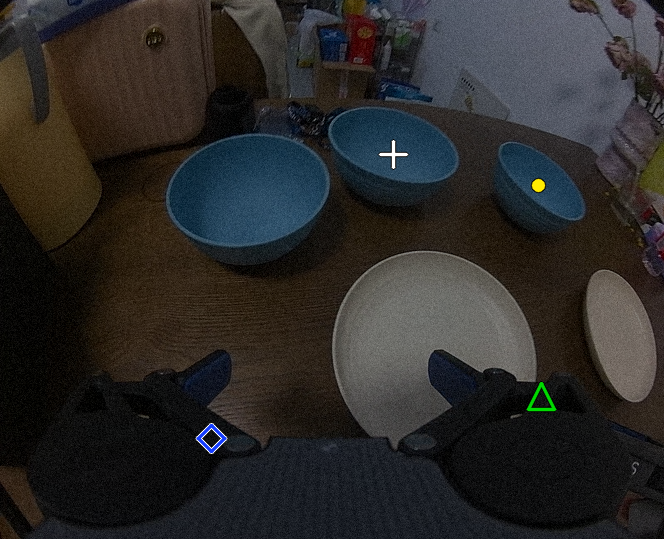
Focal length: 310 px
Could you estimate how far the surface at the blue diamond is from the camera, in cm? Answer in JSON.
{"answer_cm": 6.2}
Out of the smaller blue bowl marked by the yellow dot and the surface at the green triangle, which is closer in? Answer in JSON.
{"answer": "surface at the green triangle"}
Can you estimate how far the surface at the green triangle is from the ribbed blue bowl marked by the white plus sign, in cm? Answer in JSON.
{"answer_cm": 35.8}
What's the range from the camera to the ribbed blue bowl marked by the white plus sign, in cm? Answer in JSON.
{"answer_cm": 37.4}
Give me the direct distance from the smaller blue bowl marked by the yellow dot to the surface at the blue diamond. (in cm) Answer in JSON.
{"answer_cm": 50.0}
